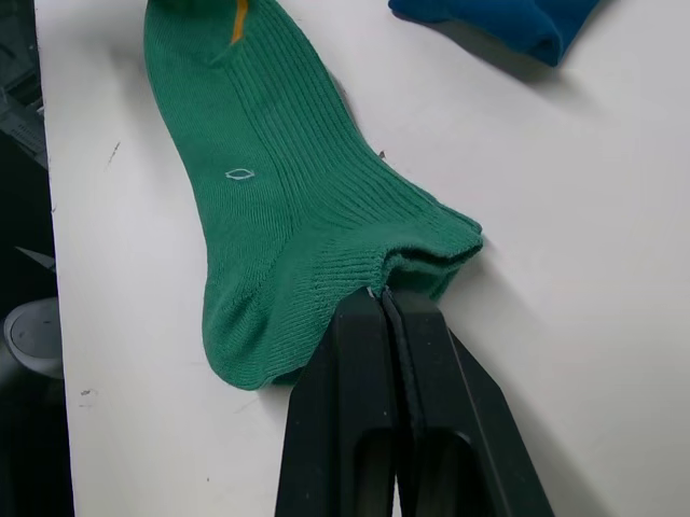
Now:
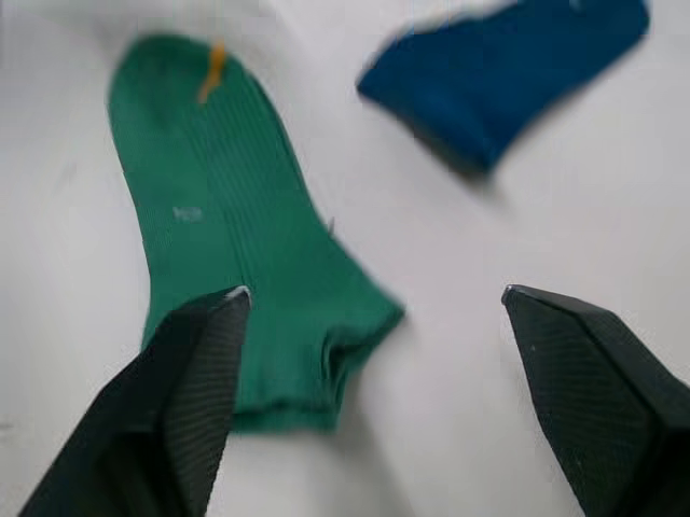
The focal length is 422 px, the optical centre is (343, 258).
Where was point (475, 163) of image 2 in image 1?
[540, 57]
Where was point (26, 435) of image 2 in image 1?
[104, 403]
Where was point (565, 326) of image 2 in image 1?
on the gripper
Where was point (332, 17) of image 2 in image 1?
out of view
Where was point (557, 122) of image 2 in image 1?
out of view
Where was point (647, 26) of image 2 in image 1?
out of view
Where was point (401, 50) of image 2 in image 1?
out of view
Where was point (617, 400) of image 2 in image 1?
on the gripper
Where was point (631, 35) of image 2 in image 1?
out of view
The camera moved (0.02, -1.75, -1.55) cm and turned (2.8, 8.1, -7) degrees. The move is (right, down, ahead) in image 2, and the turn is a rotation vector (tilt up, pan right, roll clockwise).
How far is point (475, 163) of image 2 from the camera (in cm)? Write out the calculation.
Same point in image 1: (540, 57)
Lens distortion: small
Corrected for the turn = (540, 57) rotated by (-2.8, -8.1, 7) degrees = (488, 112)
Shift in y = 112 - 163 = -51 px
Pixels from centre = 112 - 258 = -146 px
Depth = (focal length × move down - pixels from centre × move ahead) / shift = (422 × (-1.75) - (-146) × (-1.55)) / (-51) = (-738.5 - 226.3) / (-51) = -964.8 / (-51) = 18.9 cm
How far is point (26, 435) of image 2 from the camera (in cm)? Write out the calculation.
Same point in image 1: (104, 403)
Lens distortion: small
Corrected for the turn = (104, 403) rotated by (-2.8, -8.1, 7) degrees = (-8, 405)
Shift in x = -8 - 26 = -34 px
Pixels from centre = -8 - 343 = -351 px
Depth = (focal length × move right - pixels from centre × move ahead) / shift = (422 × 0.02 - (-351) × (-1.55)) / (-34) = (8.44 - 544.05) / (-34) = -535.61 / (-34) = 15.8 cm
